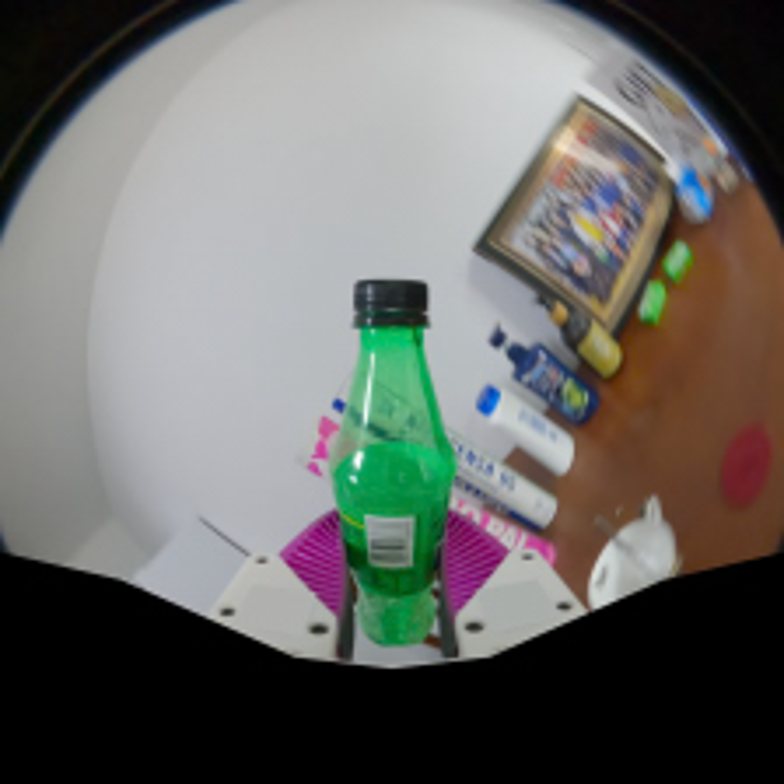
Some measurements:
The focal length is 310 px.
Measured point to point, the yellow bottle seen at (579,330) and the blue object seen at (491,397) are 20.0 centimeters apart.
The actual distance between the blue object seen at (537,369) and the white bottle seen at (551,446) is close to 13.3 centimeters.
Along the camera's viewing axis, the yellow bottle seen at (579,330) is 45.0 centimeters out.
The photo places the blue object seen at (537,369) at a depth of 46.3 centimeters.
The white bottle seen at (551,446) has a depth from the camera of 46.3 centimeters.
